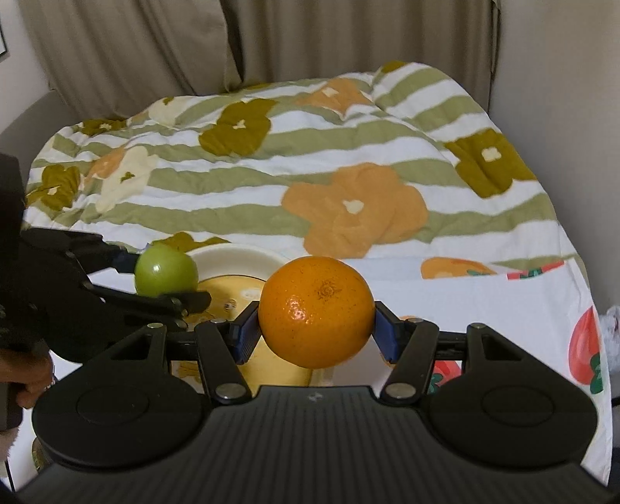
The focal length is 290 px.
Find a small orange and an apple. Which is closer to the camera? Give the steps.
Small orange: at (317, 305), depth ~ 11.3 cm
Apple: at (164, 270), depth ~ 19.3 cm
Compare the depths: 11.3 < 19.3
Answer: small orange
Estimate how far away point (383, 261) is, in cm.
29.4
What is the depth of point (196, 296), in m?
0.20
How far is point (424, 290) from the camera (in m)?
0.25
